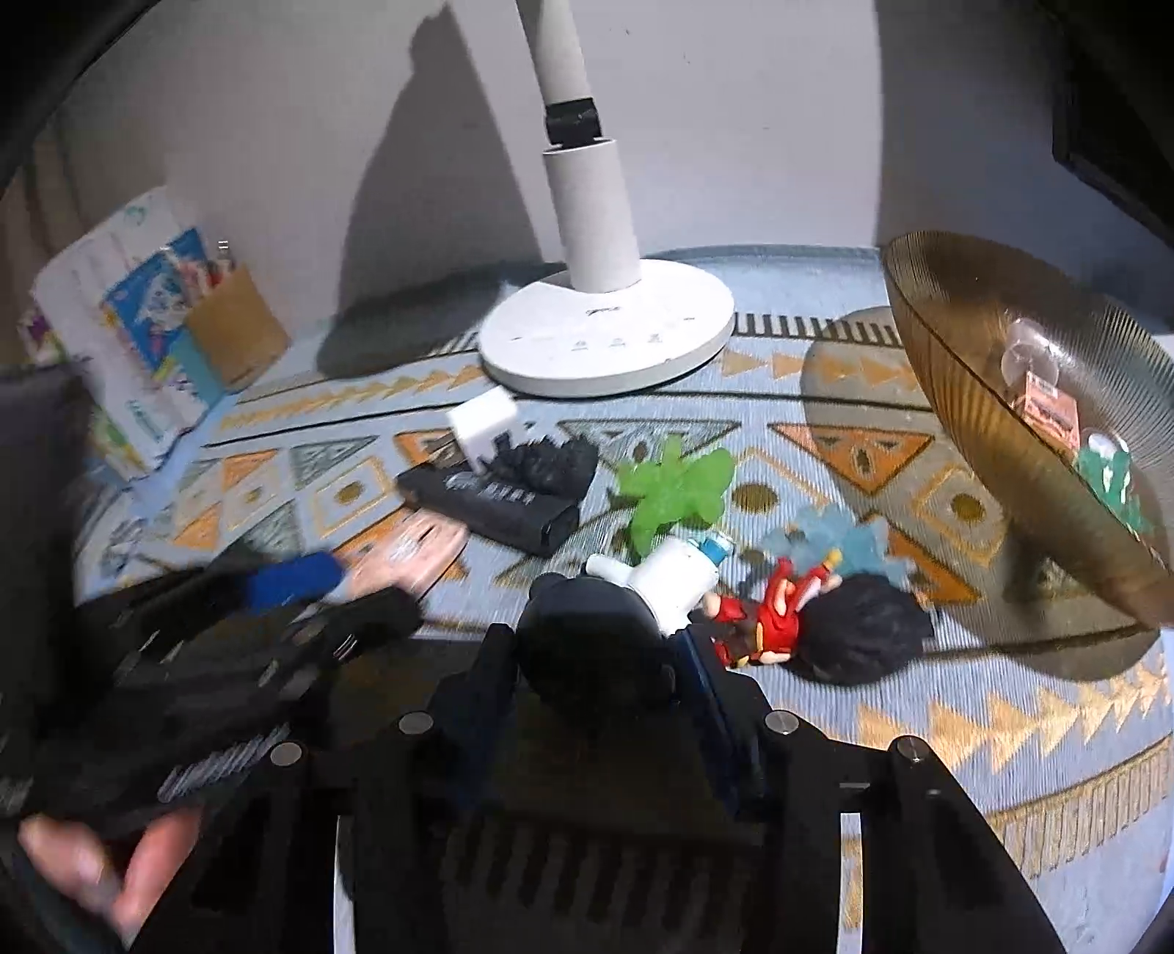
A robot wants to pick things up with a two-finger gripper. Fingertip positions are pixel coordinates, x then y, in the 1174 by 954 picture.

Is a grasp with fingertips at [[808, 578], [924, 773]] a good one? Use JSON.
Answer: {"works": false, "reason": "finger_hits_object"}

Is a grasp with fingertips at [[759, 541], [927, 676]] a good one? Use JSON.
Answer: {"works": true}

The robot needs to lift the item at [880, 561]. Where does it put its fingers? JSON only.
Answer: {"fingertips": [[750, 546], [938, 669]]}

